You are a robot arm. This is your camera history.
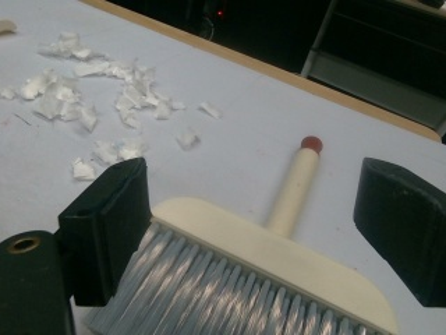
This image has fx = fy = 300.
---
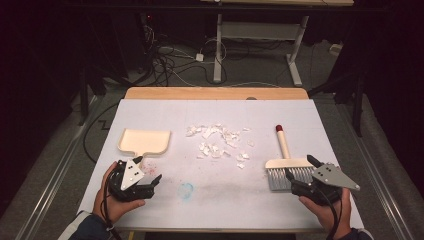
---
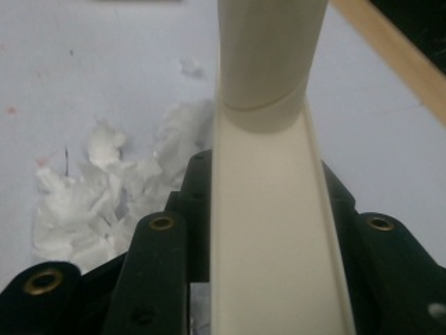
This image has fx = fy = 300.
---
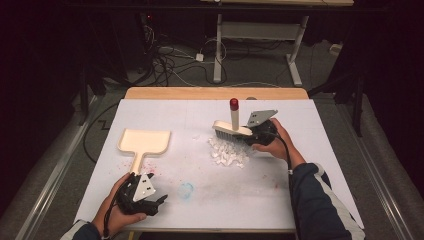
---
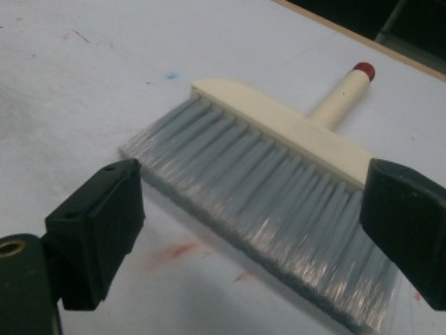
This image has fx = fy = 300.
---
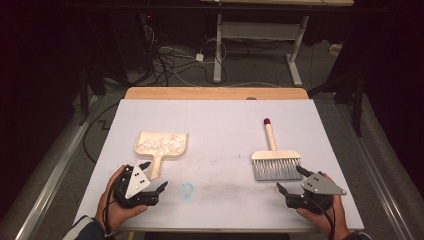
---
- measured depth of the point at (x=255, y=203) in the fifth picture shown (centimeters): 15.7
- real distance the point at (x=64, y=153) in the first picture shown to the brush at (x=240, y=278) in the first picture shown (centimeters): 17.4
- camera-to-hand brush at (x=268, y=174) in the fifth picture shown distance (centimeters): 16.9
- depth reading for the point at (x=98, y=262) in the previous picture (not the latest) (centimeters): 6.9
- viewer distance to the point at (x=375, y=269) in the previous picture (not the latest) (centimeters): 14.4
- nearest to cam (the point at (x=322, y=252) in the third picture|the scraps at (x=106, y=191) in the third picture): point at (x=322, y=252) in the third picture
